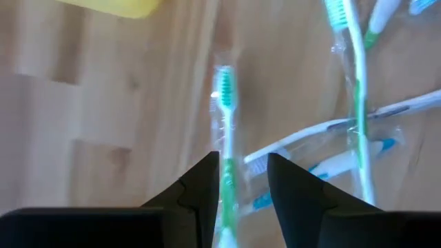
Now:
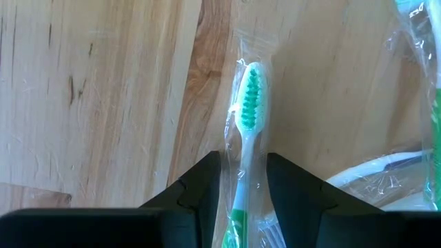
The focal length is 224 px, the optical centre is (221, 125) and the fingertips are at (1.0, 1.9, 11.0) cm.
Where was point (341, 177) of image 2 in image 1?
[298, 134]
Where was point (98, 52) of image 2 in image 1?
[148, 59]
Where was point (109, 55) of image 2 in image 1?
[155, 60]
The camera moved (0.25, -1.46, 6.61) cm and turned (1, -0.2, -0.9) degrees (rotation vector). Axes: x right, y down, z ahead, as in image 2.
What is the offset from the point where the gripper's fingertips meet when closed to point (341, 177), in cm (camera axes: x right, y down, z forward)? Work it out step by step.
Same point in image 1: (298, 134)
Lens distortion: small
Corrected for the turn = (298, 134) rotated by (-1, 0.2, 0.9) degrees = (299, 139)
Shift in x = 299 - 341 = -42 px
Pixels from centre = 299 - 221 = 78 px
Depth = (focal length * move right - pixels from centre * move ahead) / shift = (224 * 0.25 - 78 * 6.61) / (-42) = (56 - 515.58) / (-42) = -459.58 / (-42) = 10.9 cm
Right of the camera = (x - centre x) * depth / focal length = (341 - 221) * 10.9 / 224 = 5.8 cm
Down from the camera = (y - centre y) * depth / focal length = (177 - 125) * 10.9 / 224 = 2.5 cm
Offset = (right, down, depth) - fingertips = (5.8, 2.5, 10.9) - (1.0, 1.9, 11.0) = (4.8, 0.6, -0.1) cm
Between the fingers? maybe
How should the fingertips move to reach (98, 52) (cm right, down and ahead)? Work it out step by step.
Same point in image 1: (148, 59)
Lens distortion: small
Corrected for the turn = (148, 59) rotated by (-1, 0.2, 0.9) degrees = (150, 62)
Shift in x = 150 - 98 = 52 px
Pixels from centre = 150 - 221 = -71 px
Depth = (focal length * move right - pixels from centre * move ahead) / shift = (224 * 0.25 - (-71) * 6.61) / 52 = (56 - (-469.31)) / 52 = 525.31 / 52 = 10.1 cm
Right of the camera = (x - centre x) * depth / focal length = (98 - 221) * 10.1 / 224 = -5.5 cm
Down from the camera = (y - centre y) * depth / focal length = (52 - 125) * 10.1 / 224 = -3.3 cm
Offset = (right, down, depth) - fingertips = (-5.5, -3.3, 10.1) - (1.0, 1.9, 11.0) = (-6.5, -5.2, -0.9) cm
Between the fingers? no
